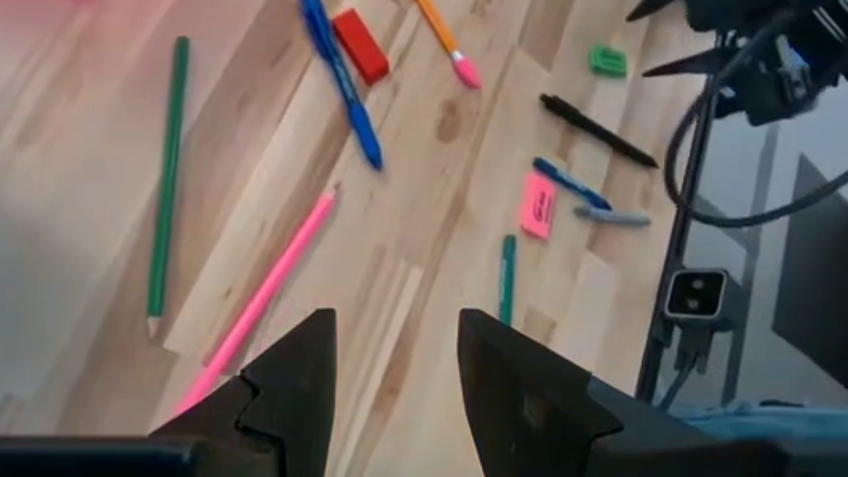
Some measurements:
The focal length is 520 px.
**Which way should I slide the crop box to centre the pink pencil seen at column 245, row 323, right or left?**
left

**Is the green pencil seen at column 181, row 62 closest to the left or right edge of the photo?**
left

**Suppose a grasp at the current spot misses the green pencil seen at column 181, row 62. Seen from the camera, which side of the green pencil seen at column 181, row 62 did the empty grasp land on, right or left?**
right

